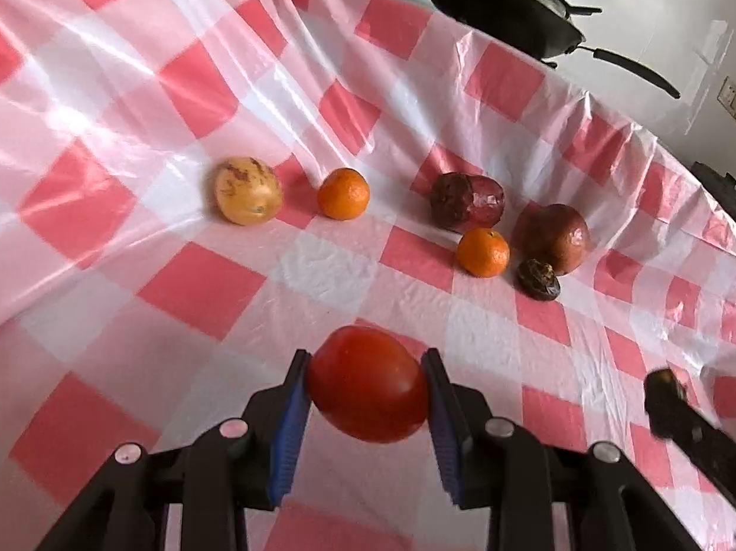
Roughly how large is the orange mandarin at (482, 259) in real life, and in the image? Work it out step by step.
Physical size ≈ 3.9 cm
Edge pixels: (482, 228), (482, 278)
Apparent size = 278 − 228 = 50 px
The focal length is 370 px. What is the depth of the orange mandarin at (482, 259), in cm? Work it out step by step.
Distance from the camera = focal length × physical size / apparent size = 370 × 3.9 / 50 = 28.9 cm
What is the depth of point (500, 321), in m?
0.250
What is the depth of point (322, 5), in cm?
26.3
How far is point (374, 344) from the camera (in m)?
0.103
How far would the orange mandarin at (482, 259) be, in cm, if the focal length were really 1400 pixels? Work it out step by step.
Distance from the camera = focal length × physical size / apparent size = 1400 × 3.9 / 50 = 109.2 cm
